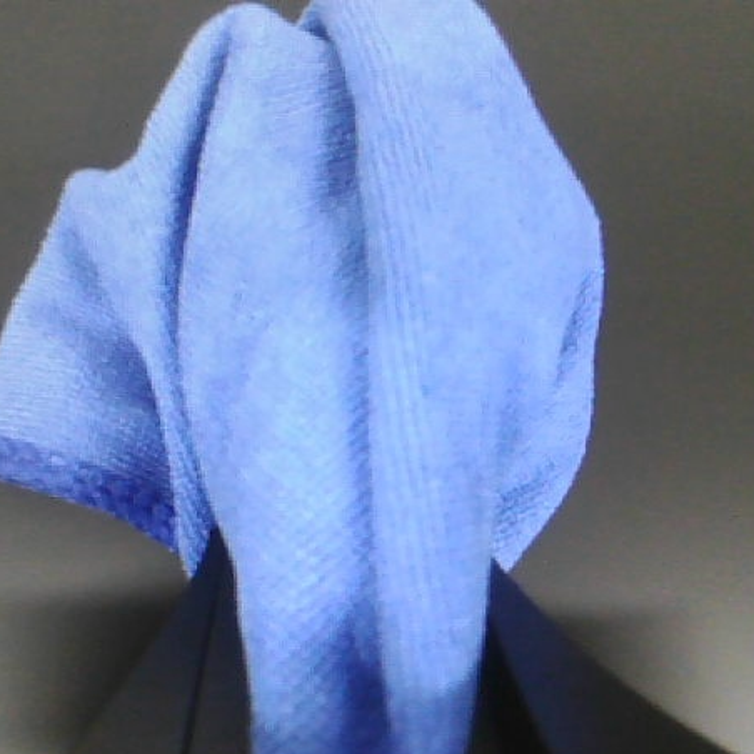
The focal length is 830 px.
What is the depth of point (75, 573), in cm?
13.9
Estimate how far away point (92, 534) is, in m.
0.141
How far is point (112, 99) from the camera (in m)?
0.162
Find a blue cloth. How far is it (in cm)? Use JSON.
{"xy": [342, 369], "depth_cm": 9.5}
